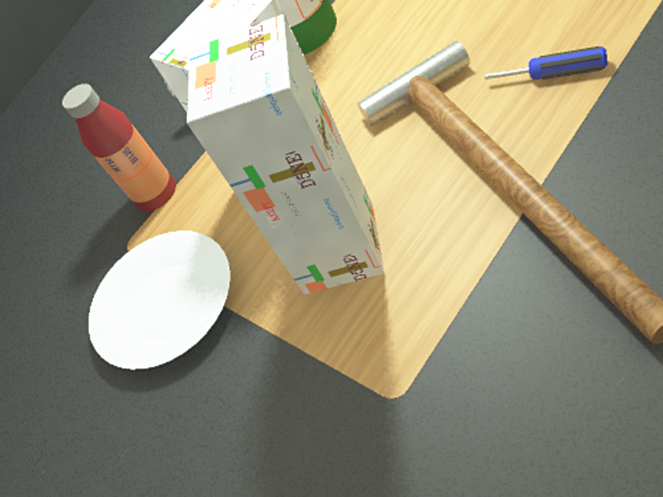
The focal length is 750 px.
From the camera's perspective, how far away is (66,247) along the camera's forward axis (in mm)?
763

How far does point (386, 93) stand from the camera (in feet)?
2.284

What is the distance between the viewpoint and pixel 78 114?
65.3cm

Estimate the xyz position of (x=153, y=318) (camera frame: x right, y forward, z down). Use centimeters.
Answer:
(-15.9, 66.3, 6.3)

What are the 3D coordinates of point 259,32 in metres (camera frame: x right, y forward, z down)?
(-0.048, 0.493, -0.144)

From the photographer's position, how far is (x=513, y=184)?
0.591 metres

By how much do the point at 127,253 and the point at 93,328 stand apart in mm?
79

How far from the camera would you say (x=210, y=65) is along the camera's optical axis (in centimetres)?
49.0

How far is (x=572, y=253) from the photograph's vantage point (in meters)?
0.546

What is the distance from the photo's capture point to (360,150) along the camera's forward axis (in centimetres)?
70.2

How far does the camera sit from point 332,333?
598mm

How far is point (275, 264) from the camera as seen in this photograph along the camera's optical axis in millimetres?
657

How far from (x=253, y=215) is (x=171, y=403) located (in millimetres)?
182

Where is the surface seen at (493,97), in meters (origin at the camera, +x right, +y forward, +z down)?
(0.148, 0.684, -0.138)

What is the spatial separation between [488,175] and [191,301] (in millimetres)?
277
